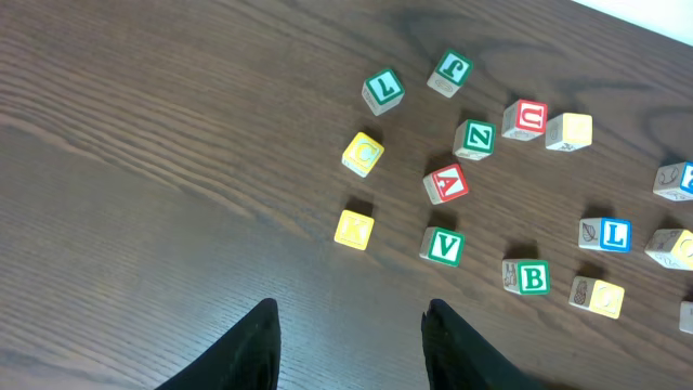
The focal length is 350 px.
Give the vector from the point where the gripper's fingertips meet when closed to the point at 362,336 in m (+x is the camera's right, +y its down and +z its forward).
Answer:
(0.014, 0.103, 0.245)

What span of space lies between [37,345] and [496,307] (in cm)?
43.8

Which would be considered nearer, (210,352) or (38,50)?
(210,352)

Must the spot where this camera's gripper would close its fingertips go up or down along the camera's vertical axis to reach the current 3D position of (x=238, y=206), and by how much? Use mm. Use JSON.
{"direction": "up", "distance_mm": 23}

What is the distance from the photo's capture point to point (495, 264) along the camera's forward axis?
35.5cm

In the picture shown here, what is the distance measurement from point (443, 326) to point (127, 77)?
40.2 cm

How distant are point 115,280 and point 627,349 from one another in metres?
0.512

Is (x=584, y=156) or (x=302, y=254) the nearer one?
(x=302, y=254)

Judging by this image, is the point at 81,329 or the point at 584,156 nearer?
the point at 81,329

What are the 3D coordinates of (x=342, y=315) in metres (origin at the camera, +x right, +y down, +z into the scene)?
(-0.006, 0.117, 0.341)

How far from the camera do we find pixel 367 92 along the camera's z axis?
34.6 cm

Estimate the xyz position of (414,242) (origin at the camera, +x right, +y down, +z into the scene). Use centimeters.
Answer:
(6.5, 4.7, 35.3)

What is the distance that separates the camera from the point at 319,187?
1.161ft

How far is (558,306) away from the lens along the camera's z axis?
354 millimetres

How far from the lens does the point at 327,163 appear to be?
35.7 cm

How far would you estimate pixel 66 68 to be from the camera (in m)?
0.354

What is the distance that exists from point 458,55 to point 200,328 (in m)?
0.364

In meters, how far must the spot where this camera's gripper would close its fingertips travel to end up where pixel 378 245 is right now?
0.258

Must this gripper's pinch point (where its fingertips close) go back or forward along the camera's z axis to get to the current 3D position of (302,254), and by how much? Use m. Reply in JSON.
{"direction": "forward", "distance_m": 0.251}

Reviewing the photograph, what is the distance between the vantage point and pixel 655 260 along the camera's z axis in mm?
365

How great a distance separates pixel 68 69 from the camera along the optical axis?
354 mm

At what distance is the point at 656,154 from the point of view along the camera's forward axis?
1.242 feet

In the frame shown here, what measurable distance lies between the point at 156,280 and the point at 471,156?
0.331 meters

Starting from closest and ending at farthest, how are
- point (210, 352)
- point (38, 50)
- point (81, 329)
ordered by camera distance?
point (210, 352) < point (81, 329) < point (38, 50)

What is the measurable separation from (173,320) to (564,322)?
0.386 metres

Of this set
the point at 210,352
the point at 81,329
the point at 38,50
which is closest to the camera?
the point at 210,352

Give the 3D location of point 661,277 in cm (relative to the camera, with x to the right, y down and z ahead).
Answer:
(32.6, 8.6, 36.3)
